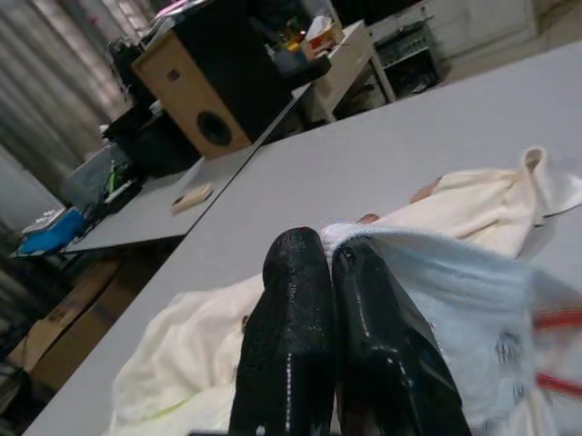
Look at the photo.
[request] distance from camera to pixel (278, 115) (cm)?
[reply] 109.5 cm
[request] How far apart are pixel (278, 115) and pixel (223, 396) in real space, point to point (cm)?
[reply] 88.1 cm
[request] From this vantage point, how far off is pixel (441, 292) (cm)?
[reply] 11.0 cm
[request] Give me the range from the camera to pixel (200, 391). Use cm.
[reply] 37.8 cm
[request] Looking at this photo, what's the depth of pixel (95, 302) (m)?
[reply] 1.185 m
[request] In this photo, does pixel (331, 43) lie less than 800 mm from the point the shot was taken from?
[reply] no
